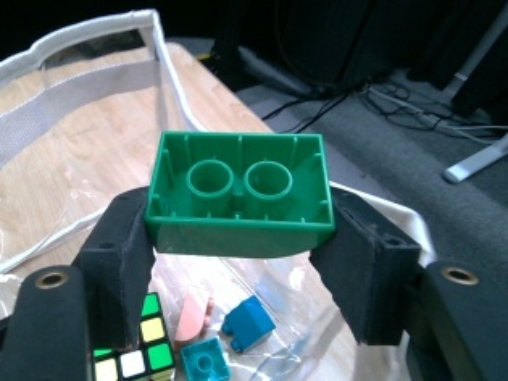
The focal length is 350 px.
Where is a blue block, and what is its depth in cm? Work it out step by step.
Pixel: (249, 325)
Edge pixels: (231, 335), (265, 313)
Size in pixels = sqrt((265 - 231)^2 + (335 - 313)^2) = 40 px
True size ≈ 3.4 cm
Distance from the camera = focal length * true size / size in pixels = 350 * 3.4 / 40 = 29.8 cm
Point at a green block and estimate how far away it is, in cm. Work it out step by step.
Pixel: (249, 207)
Edge pixels: (239, 255), (241, 134)
Size in pixels = sqrt((241 - 239)^2 + (255 - 134)^2) = 121 px
True size ≈ 3.2 cm
Distance from the camera = focal length * true size / size in pixels = 350 * 3.2 / 121 = 9.3 cm
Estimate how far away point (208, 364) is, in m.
0.274
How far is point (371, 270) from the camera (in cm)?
6.6
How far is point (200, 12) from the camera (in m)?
1.468
